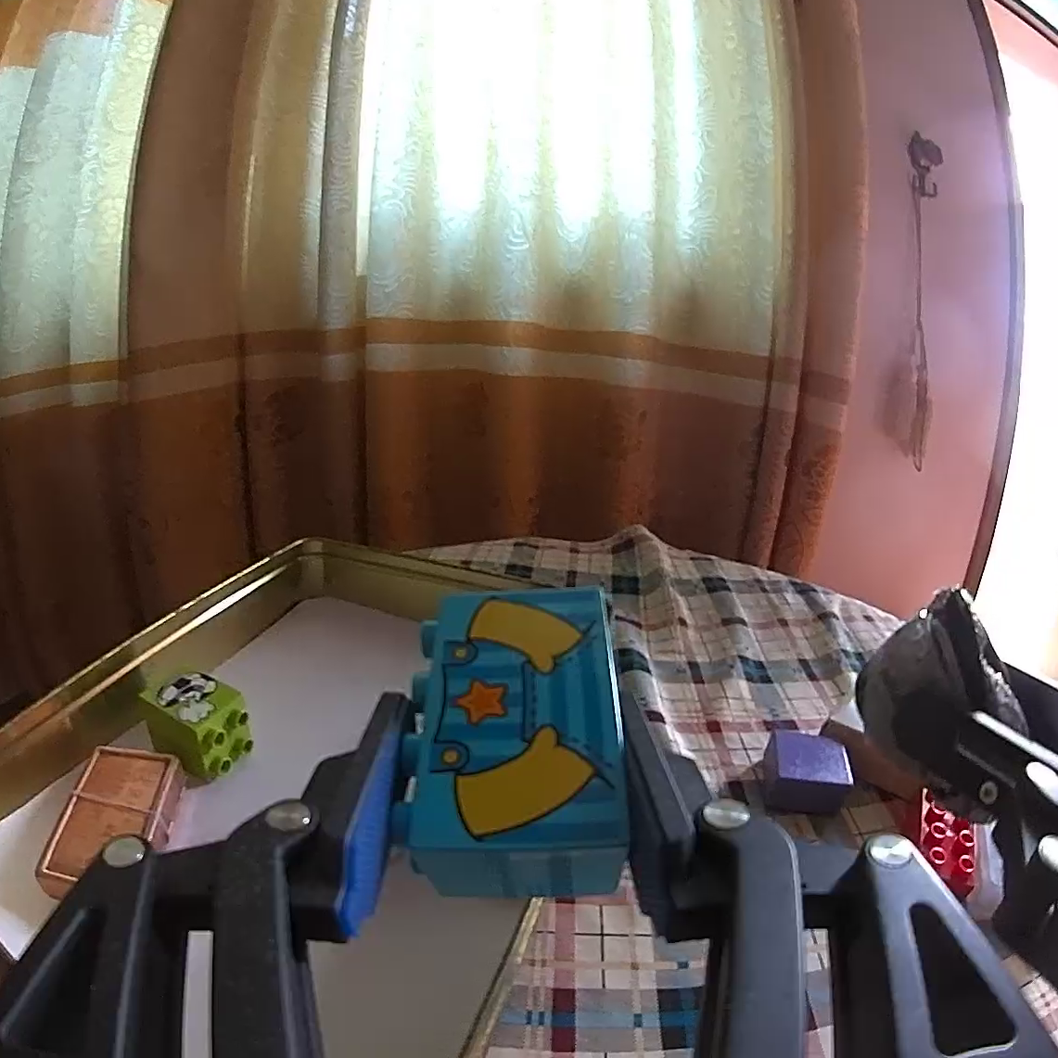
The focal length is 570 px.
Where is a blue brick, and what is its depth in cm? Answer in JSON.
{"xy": [524, 747], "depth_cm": 9.9}
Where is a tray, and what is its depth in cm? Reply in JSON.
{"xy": [100, 691], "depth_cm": 19.4}
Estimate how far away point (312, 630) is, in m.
0.32
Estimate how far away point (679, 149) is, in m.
0.58
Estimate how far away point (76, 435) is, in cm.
67.1
